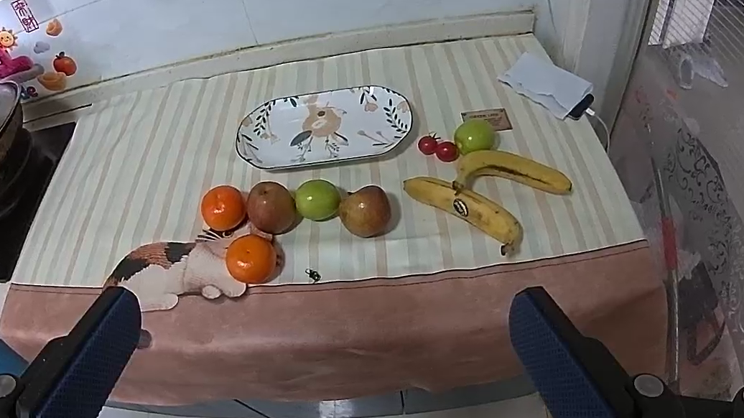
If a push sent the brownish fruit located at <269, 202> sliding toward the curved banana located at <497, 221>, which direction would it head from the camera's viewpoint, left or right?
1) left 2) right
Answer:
2
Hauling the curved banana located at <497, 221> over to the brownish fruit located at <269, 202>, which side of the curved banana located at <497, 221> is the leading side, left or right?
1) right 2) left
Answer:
2
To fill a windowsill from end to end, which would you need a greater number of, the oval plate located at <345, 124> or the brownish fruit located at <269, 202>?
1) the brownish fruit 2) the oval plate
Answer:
1
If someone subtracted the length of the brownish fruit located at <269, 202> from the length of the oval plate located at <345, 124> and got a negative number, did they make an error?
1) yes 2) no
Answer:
1
